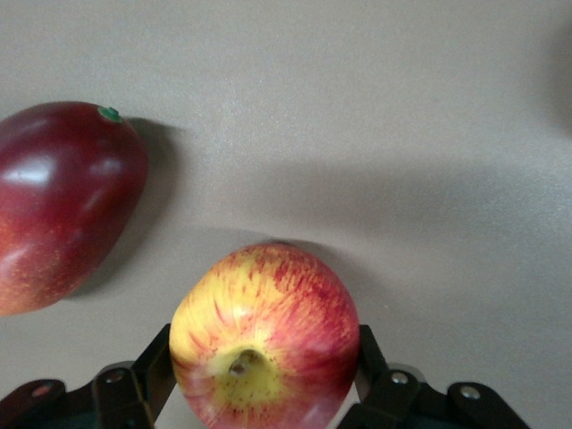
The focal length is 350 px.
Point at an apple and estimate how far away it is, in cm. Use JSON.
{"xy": [264, 337], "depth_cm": 11.2}
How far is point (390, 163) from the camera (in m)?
0.163
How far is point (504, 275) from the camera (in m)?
0.164
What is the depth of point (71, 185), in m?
0.132
